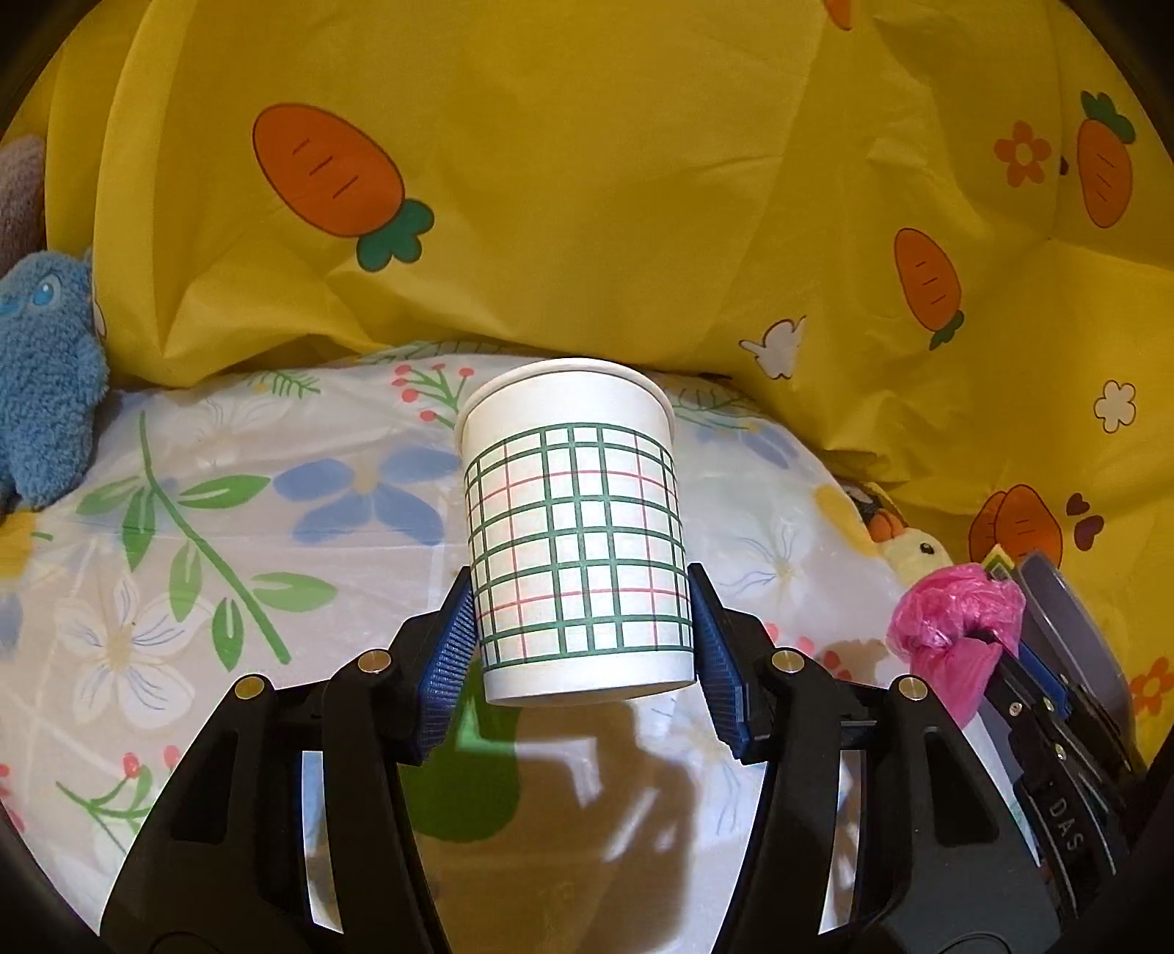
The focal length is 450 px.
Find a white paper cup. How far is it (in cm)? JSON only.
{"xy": [580, 584], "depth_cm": 8.6}
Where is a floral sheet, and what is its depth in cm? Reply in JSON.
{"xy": [271, 521], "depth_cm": 19.0}
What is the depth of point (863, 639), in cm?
21.4
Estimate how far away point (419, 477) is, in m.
0.240
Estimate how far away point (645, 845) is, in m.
0.121
